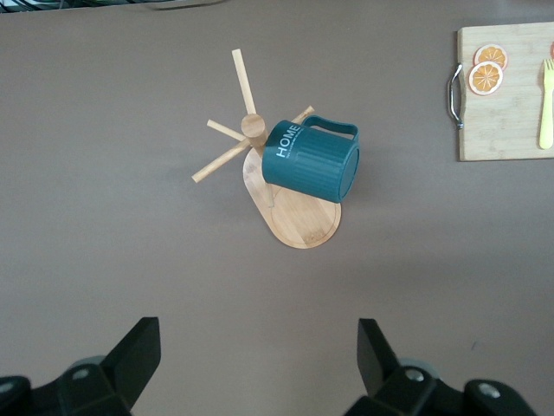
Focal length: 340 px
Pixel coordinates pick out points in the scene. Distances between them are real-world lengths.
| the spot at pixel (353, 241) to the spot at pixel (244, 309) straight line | 0.244 metres |
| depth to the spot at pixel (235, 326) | 0.641 metres |
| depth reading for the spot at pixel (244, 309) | 0.639 metres |
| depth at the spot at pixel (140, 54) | 0.623 metres |
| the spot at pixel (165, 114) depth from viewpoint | 0.627 metres |
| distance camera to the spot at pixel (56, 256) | 0.641 metres |
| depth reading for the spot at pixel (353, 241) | 0.630 metres |
